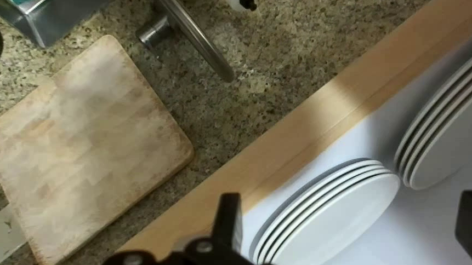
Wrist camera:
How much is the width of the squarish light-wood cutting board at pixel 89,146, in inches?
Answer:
14.2 in, roughly.
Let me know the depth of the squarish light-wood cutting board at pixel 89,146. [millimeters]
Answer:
804 mm, roughly.
